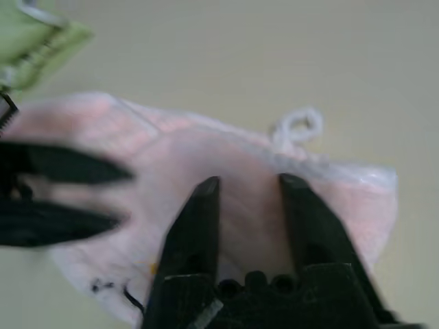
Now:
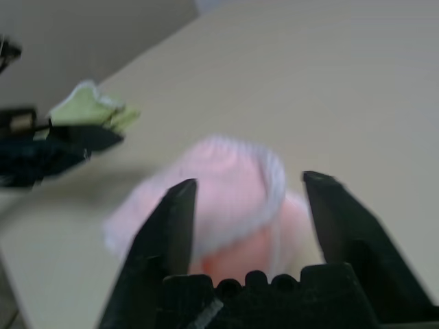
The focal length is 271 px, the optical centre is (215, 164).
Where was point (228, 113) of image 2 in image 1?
[224, 27]
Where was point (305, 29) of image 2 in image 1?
out of view
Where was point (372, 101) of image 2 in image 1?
out of view
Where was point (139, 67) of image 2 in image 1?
out of view
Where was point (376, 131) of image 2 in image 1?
out of view
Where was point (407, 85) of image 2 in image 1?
out of view
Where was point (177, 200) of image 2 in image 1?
on the gripper
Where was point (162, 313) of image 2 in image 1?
on the gripper
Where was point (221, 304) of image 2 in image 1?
on the gripper
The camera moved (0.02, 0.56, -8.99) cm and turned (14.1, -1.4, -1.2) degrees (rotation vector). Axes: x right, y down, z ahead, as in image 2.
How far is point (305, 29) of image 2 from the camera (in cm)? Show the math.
Match in image 1: out of view, so can't triangulate
Depth ≈ 53.3 cm
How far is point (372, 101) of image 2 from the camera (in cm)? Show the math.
Match in image 1: out of view, so can't triangulate
Depth ≈ 32.3 cm
